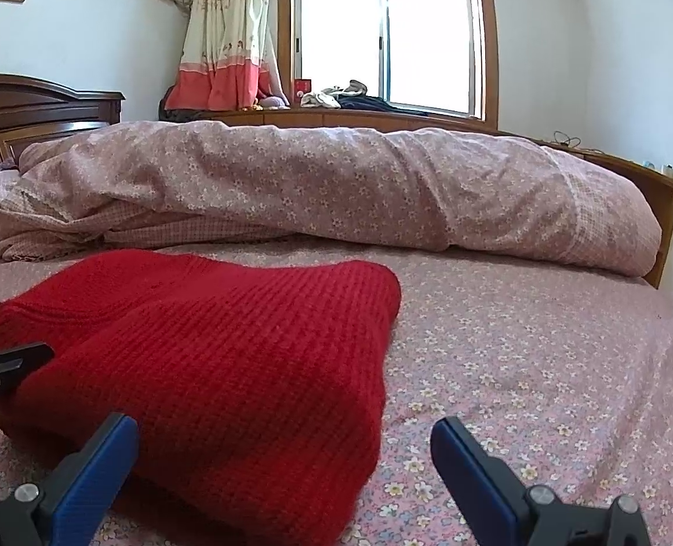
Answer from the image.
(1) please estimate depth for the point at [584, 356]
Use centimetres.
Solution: Depth: 26.7 cm.
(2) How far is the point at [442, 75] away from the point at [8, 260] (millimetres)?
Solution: Estimated: 2709 mm.
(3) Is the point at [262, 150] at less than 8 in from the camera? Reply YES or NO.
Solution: NO
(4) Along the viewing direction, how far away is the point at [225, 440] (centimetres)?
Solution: The camera is 10.0 cm from the point at [225, 440].
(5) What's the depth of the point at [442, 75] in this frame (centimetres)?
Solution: I'd say 226.8 cm.
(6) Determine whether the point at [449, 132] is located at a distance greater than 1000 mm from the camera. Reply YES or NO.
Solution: NO
